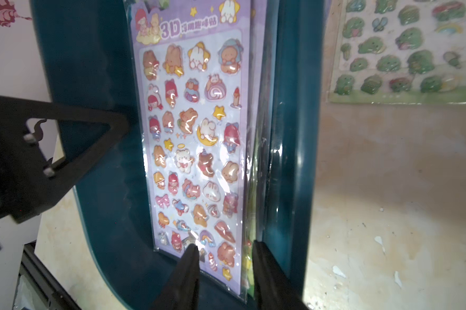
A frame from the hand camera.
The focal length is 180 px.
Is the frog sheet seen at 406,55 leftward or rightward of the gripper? right
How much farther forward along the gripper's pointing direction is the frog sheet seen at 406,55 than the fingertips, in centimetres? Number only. 11.4
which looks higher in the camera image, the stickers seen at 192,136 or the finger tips the stickers seen at 192,136
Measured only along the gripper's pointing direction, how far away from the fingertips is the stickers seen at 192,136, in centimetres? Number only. 6.3
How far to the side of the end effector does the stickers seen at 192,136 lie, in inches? left 1.1
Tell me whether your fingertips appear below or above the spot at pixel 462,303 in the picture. above
